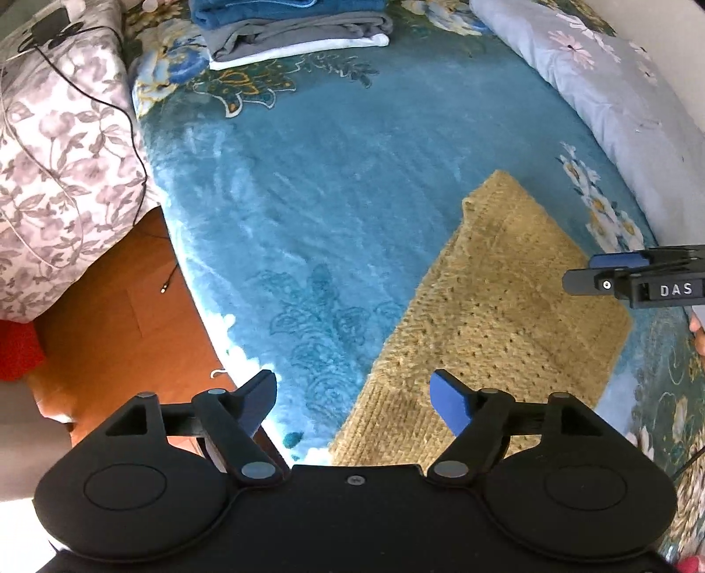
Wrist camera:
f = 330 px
distance camera the mustard knit garment at (506, 308)
I need it in meters.

0.237 meters

Where along the depth axis is point (418, 47), counting from the camera? I need it in meters.

0.392 meters

Camera-wise, point (372, 421) or the teal blanket at (331, 198), which is closer?

point (372, 421)

Of point (253, 304) and point (463, 406), which has the smaller depth?

point (463, 406)

